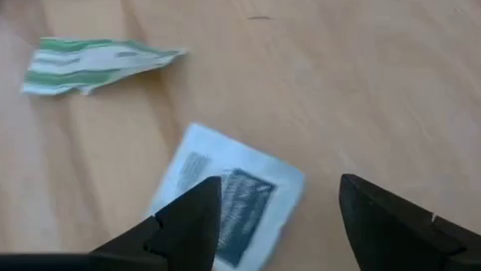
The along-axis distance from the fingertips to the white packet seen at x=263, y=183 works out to 1.7 centimeters.
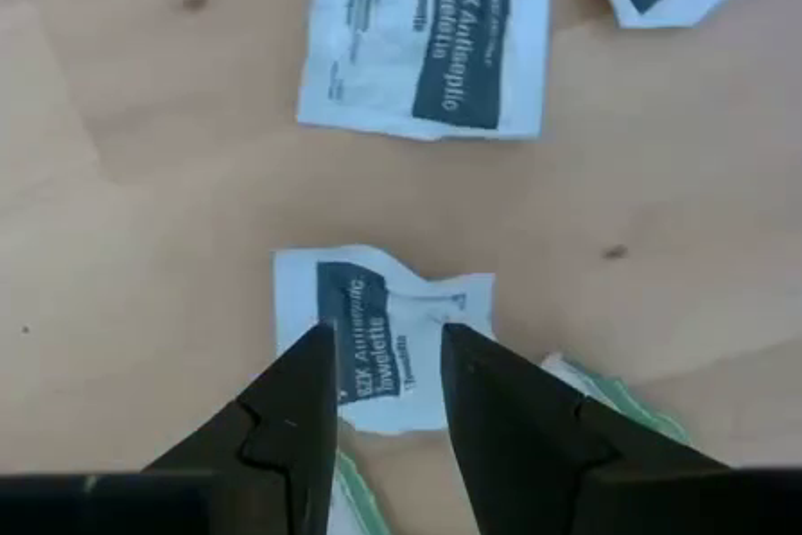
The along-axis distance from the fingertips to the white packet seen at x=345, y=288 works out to 3.5 centimeters.
